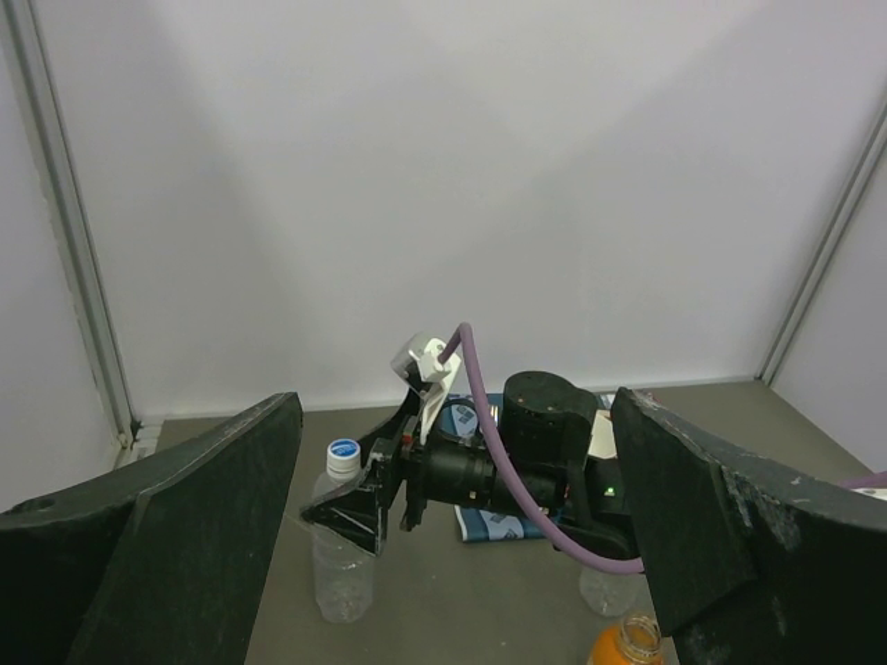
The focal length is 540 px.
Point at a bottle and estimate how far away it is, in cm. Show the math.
Pixel: (629, 643)
Edges: (598, 639), (660, 639)
Span in pixels = 660 - 598 = 62 px
Real span ~ 5.7 cm
Depth = focal length * real span / span in pixels = 540 * 5.7 / 62 = 49.6 cm
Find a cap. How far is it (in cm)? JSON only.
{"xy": [343, 453], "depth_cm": 50.1}
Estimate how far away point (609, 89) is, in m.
0.759
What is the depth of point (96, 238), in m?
0.699
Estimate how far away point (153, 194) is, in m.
0.688
